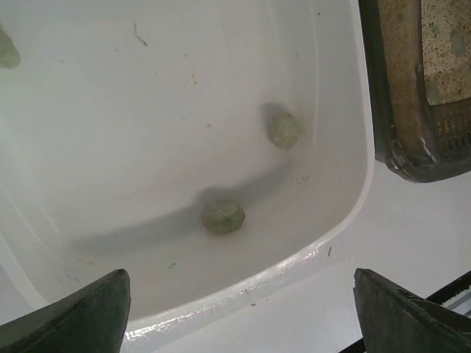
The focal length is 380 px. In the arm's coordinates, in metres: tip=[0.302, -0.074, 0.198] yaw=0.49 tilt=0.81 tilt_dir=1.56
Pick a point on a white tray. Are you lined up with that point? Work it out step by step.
White tray: pixel (85, 156)
Going straight down, the gripper lands at: (143, 216)
Error right in the image ≈ -0.040 m
Error up in the image ≈ 0.048 m
Image right, in the arm's axes = (cos(yaw), sin(yaw)) = (cos(0.49), sin(0.49)) = (0.882, 0.471)
Image up, in the arm's axes = (-sin(yaw), cos(yaw)) = (-0.471, 0.882)
Move = error right × image right + error up × image up = -0.040 × (0.882, 0.471) + 0.048 × (-0.471, 0.882) = (-0.058, 0.023) m
New position = tip + move = (0.302, -0.074) + (-0.058, 0.023) = (0.244, -0.051) m
Length of the move = √((-0.058)² + 0.023²) = 0.062 m
Lined up (within 0.02 m)? 0.062 ≥ 0.02, so no
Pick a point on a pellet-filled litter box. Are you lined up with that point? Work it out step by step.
Pellet-filled litter box: pixel (457, 66)
Going straight down, the gripper lands at: (143, 216)
Error right in the image ≈ 0.345 m
Error up in the image ≈ 0.143 m
Image right, in the arm's axes = (cos(yaw), sin(yaw)) = (cos(0.49), sin(0.49)) = (0.882, 0.471)
Image up, in the arm's axes = (-sin(yaw), cos(yaw)) = (-0.471, 0.882)
Move = error right × image right + error up × image up = 0.345 × (0.882, 0.471) + 0.143 × (-0.471, 0.882) = (0.237, 0.289) m
New position = tip + move = (0.302, -0.074) + (0.237, 0.289) = (0.539, 0.215) m
Length of the move = √(0.237² + 0.289²) = 0.374 m
Lined up (within 0.02 m)? 0.374 ≥ 0.02, so no
